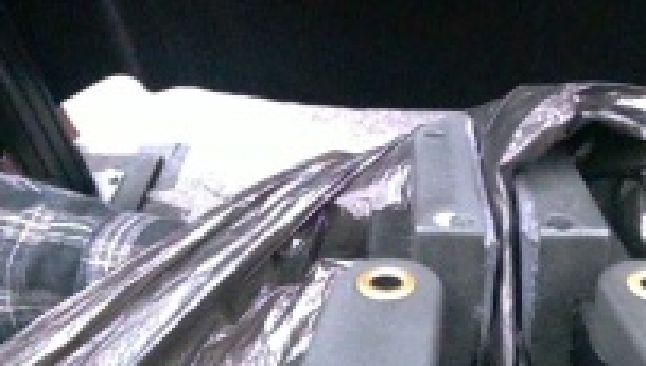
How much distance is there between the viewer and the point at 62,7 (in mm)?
1343

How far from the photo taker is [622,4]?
1.098 meters

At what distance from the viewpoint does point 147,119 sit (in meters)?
1.679

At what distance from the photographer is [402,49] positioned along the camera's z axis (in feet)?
4.148

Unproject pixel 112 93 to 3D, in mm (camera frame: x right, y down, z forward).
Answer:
(-464, -203, 1602)

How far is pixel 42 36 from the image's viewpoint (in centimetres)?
135.6

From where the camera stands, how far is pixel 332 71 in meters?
1.342

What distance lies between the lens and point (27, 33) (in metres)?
1.322

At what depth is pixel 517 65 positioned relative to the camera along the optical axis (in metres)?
1.235

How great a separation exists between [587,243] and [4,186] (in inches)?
17.67

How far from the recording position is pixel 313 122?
4.823ft

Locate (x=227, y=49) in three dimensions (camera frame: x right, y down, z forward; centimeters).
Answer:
(-18.2, -26.3, 136.4)

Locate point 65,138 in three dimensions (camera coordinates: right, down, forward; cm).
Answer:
(-50.5, -9.2, 143.9)

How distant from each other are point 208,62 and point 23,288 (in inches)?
40.33
